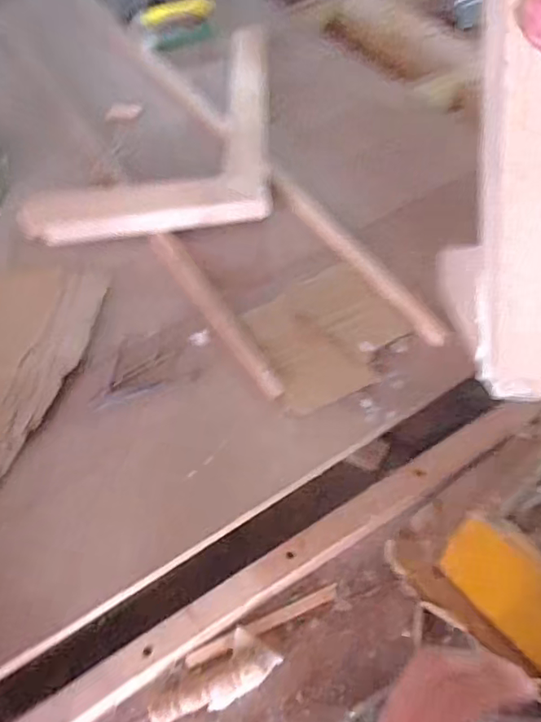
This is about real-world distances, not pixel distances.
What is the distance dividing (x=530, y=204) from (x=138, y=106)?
84.0 centimetres

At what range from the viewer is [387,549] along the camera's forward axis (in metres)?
0.57

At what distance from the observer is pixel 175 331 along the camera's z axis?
605 mm

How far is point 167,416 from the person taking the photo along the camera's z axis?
537mm

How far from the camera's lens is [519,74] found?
17.2 centimetres

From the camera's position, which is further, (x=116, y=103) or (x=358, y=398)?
(x=116, y=103)

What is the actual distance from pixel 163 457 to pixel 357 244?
34.7 cm

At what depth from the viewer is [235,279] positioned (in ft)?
2.13

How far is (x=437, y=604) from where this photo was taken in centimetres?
55.1

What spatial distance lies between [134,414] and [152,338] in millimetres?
96

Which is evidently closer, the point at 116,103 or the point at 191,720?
the point at 191,720

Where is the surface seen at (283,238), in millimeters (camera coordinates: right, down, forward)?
(17, -154, 690)

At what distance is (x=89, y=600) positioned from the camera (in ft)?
1.50

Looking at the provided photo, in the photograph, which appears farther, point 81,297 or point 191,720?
point 81,297

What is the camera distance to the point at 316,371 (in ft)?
1.90

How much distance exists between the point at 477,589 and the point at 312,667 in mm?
182

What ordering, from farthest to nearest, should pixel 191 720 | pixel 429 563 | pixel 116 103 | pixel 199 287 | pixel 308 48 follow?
1. pixel 308 48
2. pixel 116 103
3. pixel 199 287
4. pixel 429 563
5. pixel 191 720

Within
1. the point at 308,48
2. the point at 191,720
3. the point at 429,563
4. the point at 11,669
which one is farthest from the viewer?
the point at 308,48

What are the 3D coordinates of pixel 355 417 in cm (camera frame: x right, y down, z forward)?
(8.4, 5.6, 54.2)

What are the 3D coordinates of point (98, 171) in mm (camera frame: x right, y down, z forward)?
(-244, -268, 774)

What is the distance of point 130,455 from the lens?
518 millimetres

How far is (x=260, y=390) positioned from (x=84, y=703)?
32.8 cm

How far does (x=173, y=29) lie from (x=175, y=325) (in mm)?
702
